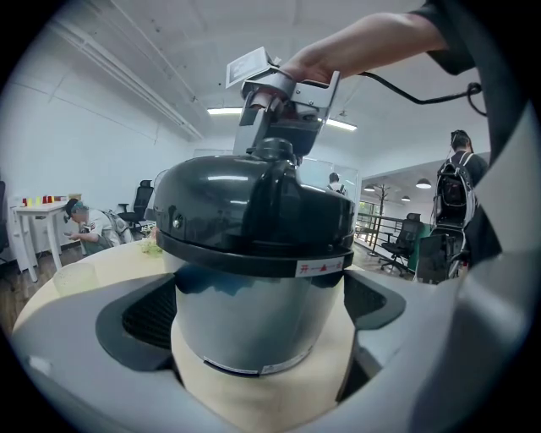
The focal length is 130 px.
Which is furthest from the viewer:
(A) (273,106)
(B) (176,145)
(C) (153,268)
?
(B) (176,145)

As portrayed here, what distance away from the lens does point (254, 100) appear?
12.3cm

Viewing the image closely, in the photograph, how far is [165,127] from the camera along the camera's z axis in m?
2.425

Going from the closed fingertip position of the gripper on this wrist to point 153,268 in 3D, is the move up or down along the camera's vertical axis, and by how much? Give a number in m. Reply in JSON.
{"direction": "down", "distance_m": 0.107}

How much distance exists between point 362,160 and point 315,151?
1.778 m

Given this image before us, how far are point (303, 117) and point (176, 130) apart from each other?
4.522 meters

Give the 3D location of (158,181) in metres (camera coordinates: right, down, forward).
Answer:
(-2.431, -0.743, 2.279)

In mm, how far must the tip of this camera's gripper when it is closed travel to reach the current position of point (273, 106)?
189

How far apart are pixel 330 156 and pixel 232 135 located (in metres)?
3.254

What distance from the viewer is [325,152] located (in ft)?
11.990

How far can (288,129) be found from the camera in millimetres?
170

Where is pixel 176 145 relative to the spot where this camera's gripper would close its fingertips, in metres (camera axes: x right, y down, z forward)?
(-2.710, -2.091, 2.909)

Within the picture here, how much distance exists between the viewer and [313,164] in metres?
3.706

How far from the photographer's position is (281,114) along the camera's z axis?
0.479ft

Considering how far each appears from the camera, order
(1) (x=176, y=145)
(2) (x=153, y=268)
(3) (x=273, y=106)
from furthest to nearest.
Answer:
(1) (x=176, y=145) → (2) (x=153, y=268) → (3) (x=273, y=106)

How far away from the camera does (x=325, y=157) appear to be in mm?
3676

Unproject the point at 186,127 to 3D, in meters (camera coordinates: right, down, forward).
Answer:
(-2.271, -2.447, 2.786)

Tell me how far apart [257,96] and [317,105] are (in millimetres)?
72

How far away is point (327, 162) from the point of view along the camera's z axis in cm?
369.0

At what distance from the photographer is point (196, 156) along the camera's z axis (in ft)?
12.163

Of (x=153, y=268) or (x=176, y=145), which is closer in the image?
(x=153, y=268)

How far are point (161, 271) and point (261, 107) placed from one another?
447 millimetres

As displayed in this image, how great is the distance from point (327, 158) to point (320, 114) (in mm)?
4331

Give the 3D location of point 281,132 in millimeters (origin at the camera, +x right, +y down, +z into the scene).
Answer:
(20, -123, 171)
